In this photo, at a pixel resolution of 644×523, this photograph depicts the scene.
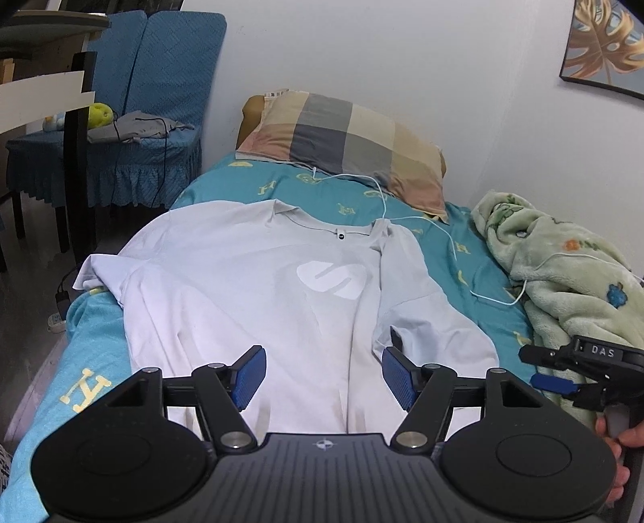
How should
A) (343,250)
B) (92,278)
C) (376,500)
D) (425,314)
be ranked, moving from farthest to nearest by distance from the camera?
(343,250), (425,314), (92,278), (376,500)

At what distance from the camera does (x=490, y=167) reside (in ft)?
4.05

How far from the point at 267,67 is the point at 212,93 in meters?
0.26

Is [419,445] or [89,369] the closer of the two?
[419,445]

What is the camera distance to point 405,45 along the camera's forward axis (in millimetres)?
935

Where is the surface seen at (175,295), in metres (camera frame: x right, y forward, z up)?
(-0.150, 0.276, -0.014)

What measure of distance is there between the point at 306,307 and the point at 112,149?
0.81 meters

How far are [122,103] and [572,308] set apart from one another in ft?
5.03

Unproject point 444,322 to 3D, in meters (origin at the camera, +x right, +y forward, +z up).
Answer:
(0.163, 0.382, -0.056)

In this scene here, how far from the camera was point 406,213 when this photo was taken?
2.653ft

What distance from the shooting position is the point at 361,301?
37.2 centimetres

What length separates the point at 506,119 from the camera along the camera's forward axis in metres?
1.10

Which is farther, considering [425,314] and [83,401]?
[425,314]

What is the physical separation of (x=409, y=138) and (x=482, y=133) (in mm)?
490

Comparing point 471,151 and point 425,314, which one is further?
point 471,151

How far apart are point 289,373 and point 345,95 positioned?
3.827 feet

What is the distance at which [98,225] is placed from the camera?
3.136ft

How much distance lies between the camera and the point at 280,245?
0.46m

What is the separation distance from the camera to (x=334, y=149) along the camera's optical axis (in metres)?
0.90

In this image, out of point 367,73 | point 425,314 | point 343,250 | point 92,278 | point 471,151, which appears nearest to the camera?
point 92,278

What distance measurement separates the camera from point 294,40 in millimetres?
911

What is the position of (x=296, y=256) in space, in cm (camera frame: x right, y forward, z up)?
(-4.0, 43.6, 3.5)

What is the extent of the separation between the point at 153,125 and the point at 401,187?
84.1 centimetres
